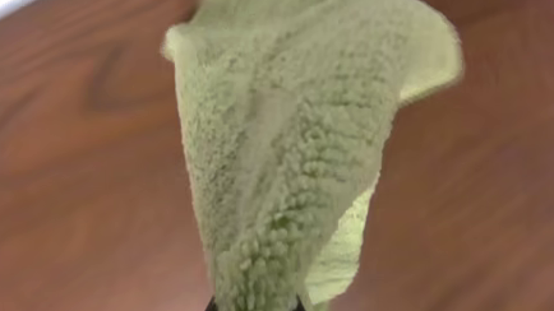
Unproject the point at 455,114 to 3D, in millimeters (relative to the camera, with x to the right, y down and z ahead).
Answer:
(114, -27, 273)

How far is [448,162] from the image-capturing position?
0.893ft

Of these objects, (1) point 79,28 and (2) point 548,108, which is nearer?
(2) point 548,108

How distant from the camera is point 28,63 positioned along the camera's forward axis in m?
0.297

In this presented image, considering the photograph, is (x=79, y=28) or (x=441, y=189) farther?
(x=79, y=28)

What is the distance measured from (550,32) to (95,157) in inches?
12.42

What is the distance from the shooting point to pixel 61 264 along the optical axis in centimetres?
28.8

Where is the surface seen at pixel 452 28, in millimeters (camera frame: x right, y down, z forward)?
(114, -83, 276)

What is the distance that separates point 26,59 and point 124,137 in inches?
3.90

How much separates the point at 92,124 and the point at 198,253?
120mm

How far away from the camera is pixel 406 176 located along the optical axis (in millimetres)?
274

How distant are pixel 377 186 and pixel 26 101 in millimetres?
260

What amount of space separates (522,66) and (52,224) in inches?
13.25

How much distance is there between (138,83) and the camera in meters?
0.290

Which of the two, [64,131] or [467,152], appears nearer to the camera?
[467,152]

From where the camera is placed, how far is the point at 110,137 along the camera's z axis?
29.0 cm

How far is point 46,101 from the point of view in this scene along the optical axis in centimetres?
29.4

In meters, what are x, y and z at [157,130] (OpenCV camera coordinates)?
(-0.084, -0.018, 0.287)

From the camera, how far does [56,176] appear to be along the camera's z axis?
11.46 inches

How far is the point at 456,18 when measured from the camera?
0.276m
